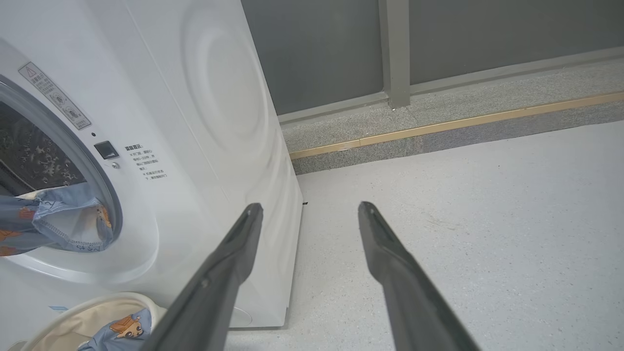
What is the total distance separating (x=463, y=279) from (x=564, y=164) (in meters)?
0.567

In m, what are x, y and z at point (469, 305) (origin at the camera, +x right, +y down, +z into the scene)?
(0.321, 0.261, 0.473)

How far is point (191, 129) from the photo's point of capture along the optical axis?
0.312 metres

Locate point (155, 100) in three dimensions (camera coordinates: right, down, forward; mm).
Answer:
(-173, -84, 260)

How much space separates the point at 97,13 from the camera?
0.664 ft

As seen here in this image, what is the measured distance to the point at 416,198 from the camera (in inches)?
29.84

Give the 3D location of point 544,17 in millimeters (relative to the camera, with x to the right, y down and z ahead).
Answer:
(955, -654, 910)

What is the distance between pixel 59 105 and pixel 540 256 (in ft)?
2.906

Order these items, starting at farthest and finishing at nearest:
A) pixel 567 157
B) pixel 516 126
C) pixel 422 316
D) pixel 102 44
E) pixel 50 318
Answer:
1. pixel 516 126
2. pixel 567 157
3. pixel 50 318
4. pixel 102 44
5. pixel 422 316

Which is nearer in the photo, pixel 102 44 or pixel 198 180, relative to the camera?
pixel 102 44

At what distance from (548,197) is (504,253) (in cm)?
25.5

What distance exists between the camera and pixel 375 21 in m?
0.918

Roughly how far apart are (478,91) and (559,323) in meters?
0.870

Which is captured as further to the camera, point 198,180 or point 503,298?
point 503,298

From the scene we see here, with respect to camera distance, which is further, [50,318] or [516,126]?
[516,126]

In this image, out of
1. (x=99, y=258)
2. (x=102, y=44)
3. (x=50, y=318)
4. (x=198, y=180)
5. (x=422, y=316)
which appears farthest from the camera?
(x=50, y=318)

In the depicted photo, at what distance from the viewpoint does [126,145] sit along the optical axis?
0.269 metres

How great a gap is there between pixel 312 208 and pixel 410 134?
18.65 inches

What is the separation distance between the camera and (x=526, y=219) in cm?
59.8

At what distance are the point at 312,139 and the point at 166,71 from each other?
746 millimetres

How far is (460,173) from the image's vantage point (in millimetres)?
808

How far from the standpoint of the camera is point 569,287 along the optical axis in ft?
1.462

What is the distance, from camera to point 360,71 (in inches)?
40.35
